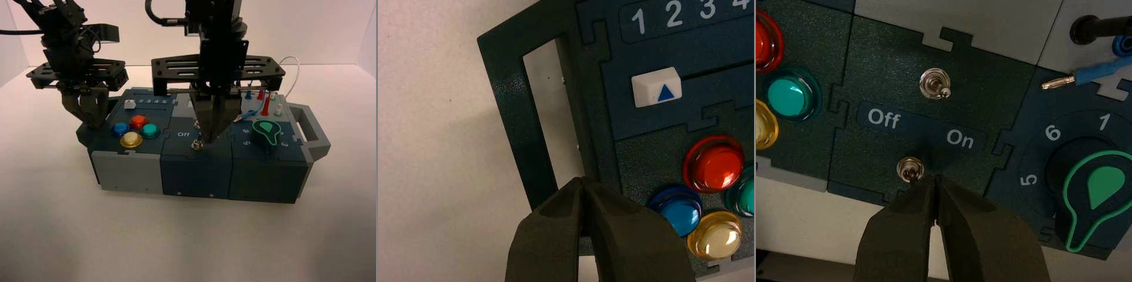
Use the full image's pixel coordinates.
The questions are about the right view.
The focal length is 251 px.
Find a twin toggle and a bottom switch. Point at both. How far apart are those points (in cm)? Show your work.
Twin toggle: at (934, 84), depth ≈ 13.6 cm
Bottom switch: at (910, 170), depth ≈ 15.3 cm
Offset across the image ≈ 5.0 cm
Depth offset = 15.3 - 13.6 = 1.7 cm
Distance = √(offset across the image² + depth offset²) = √(5.0² + 1.7²) = 5.3 cm
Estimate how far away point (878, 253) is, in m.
0.070
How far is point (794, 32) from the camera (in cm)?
13.0
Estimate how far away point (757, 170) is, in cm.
16.1
